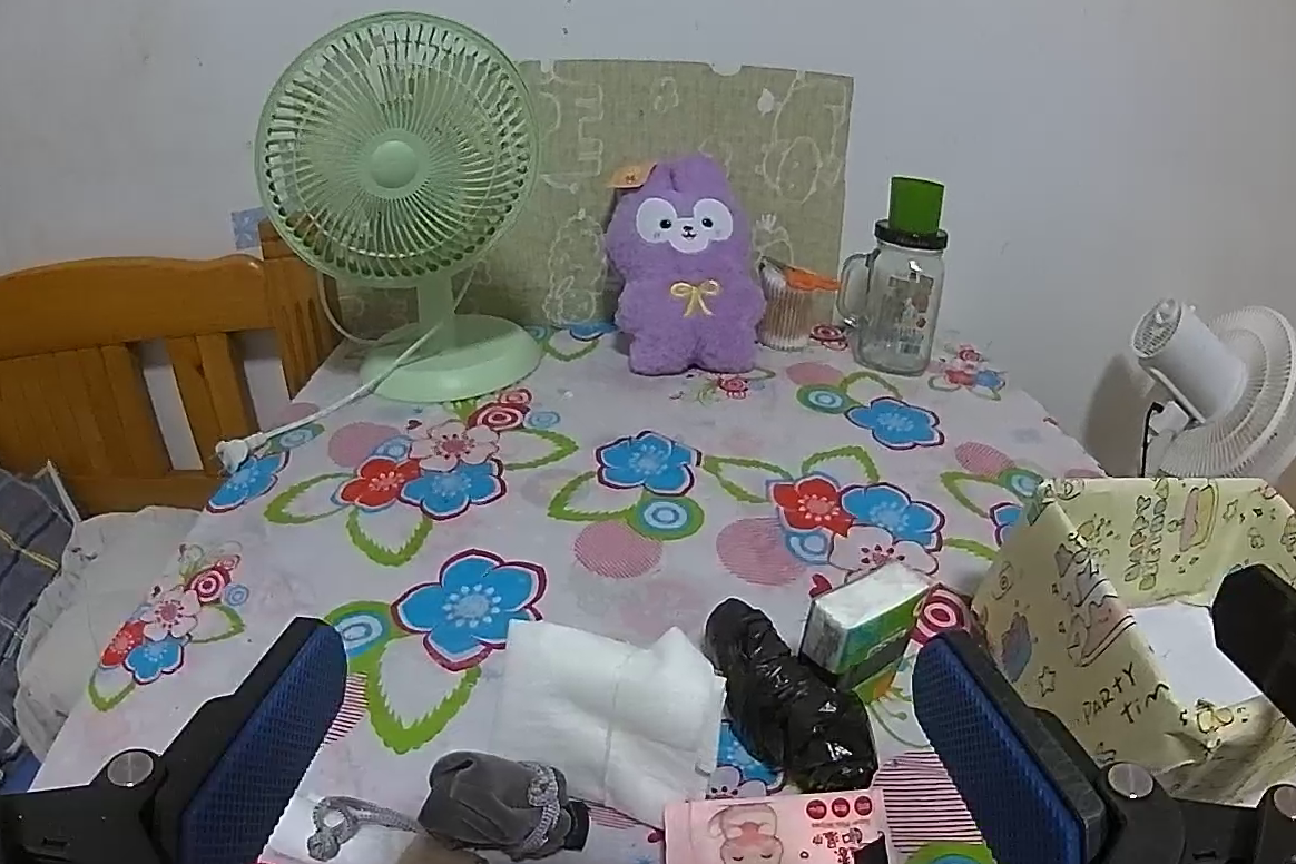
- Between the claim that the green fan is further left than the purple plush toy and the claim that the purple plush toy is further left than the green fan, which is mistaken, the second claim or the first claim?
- The second claim.
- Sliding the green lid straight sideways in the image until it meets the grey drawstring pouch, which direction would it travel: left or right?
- Left.
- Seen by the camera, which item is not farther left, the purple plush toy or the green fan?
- The purple plush toy.
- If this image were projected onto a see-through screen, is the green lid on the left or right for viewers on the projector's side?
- Right.
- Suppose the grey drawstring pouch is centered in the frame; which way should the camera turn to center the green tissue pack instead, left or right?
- Right.
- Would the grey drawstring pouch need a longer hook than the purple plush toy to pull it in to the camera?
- No.
